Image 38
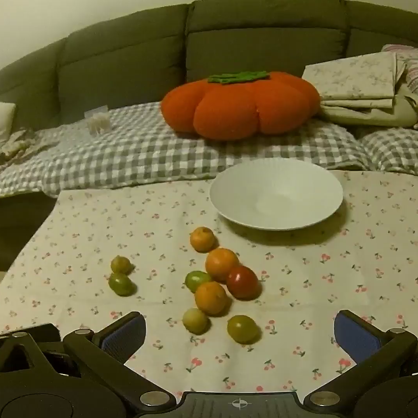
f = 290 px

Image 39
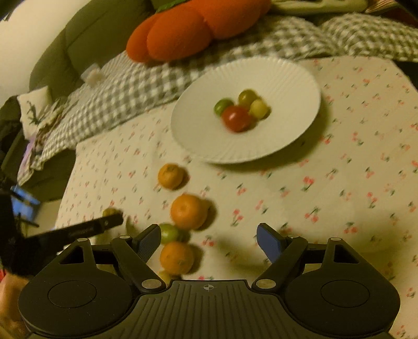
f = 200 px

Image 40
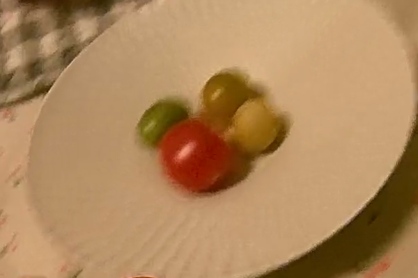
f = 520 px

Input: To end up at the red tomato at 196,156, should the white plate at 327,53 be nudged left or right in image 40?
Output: left
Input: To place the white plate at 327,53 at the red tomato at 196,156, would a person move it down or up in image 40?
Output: down
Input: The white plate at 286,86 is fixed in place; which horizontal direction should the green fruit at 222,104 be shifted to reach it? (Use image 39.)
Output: right
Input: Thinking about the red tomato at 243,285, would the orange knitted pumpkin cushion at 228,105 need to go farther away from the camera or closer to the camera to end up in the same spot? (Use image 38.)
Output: closer
